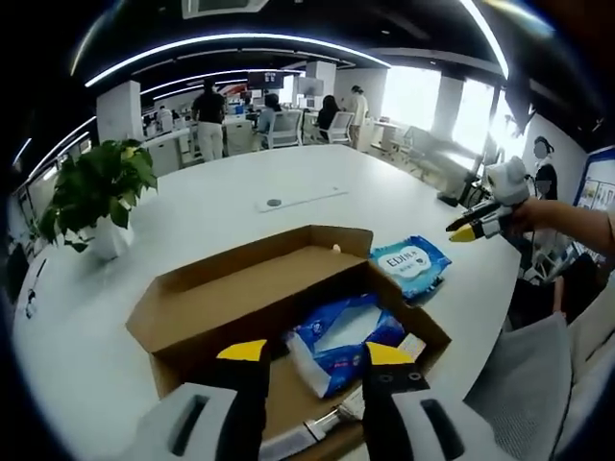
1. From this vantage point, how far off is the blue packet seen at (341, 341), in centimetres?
about 21.5 centimetres
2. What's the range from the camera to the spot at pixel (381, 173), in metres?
about 0.804 metres
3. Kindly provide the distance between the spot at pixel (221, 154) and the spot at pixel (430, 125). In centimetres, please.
about 399.5 centimetres
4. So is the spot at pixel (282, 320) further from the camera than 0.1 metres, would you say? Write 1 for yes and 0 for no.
1
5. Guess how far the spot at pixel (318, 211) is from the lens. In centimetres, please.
about 51.3 centimetres
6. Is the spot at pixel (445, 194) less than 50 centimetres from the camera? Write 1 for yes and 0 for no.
0
